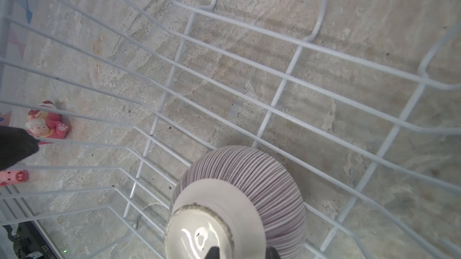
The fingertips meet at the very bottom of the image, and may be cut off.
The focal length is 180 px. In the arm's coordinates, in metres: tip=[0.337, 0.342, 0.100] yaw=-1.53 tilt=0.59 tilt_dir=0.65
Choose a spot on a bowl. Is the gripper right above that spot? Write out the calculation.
Bowl: at (248, 183)
Spot straight below the gripper: (239, 257)
Gap right in the image ≈ -0.001 m
Gap up in the image ≈ 0.033 m
Image right, in the arm's axes = (cos(yaw), sin(yaw)) = (cos(-1.53), sin(-1.53)) = (0.041, -0.999)
Image up, in the arm's axes = (-sin(yaw), cos(yaw)) = (0.999, 0.041)
Move = gap right × image right + gap up × image up = -0.001 × (0.041, -0.999) + 0.033 × (0.999, 0.041) = (0.033, 0.002) m
Goal = tip + move = (0.337, 0.342) + (0.033, 0.002) = (0.370, 0.344) m
Length of the move = √(0.033² + 0.002²) = 0.033 m
Lined up (within 0.02 m)? 0.033 ≥ 0.02, so no
